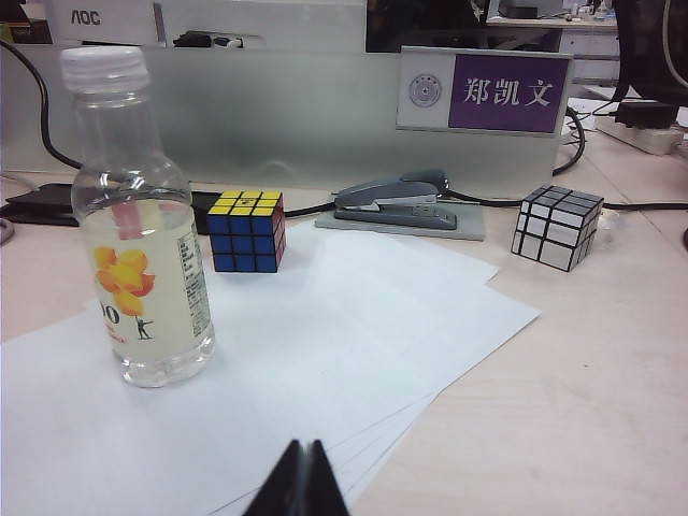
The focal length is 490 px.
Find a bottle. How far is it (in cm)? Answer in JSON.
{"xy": [139, 231], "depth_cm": 26.7}
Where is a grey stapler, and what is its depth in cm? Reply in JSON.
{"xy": [396, 203], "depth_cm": 52.6}
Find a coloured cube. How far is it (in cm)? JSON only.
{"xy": [246, 229], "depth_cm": 42.4}
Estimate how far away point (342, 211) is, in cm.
53.6
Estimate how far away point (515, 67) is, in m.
0.525
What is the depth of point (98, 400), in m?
0.307
